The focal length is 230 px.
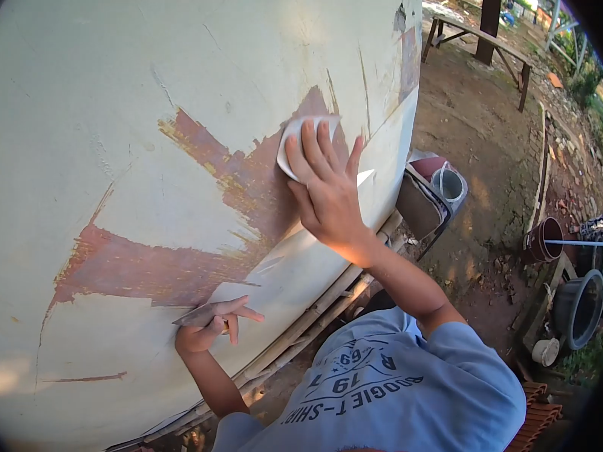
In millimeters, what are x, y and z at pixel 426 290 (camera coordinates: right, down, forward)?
(208, 106, 334)

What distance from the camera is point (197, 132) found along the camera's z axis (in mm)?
159

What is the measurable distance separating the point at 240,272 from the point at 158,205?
218 mm

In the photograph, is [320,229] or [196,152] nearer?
[196,152]

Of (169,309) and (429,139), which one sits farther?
(429,139)

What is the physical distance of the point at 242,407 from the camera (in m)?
0.400

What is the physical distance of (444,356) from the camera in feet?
0.799

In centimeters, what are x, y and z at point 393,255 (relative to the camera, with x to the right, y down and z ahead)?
(14.4, 4.7, 34.0)

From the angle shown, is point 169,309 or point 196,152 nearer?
point 196,152

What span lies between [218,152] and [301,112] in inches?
4.06

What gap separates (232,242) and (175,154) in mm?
162

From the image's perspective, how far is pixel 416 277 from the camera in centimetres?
34.0

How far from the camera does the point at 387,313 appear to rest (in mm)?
589

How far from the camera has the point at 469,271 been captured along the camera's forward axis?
142.2 cm

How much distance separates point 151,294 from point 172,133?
0.198 meters

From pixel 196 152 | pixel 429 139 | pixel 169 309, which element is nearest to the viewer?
pixel 196 152

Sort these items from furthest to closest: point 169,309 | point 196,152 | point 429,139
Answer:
point 429,139, point 169,309, point 196,152

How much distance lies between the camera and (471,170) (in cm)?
163.4

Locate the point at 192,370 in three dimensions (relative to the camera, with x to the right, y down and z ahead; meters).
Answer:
(-0.190, 0.264, 0.325)

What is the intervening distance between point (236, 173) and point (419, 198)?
2.746ft

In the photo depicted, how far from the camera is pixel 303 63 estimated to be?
18.6cm

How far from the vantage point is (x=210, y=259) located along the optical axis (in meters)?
0.282

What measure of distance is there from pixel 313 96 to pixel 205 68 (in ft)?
0.440
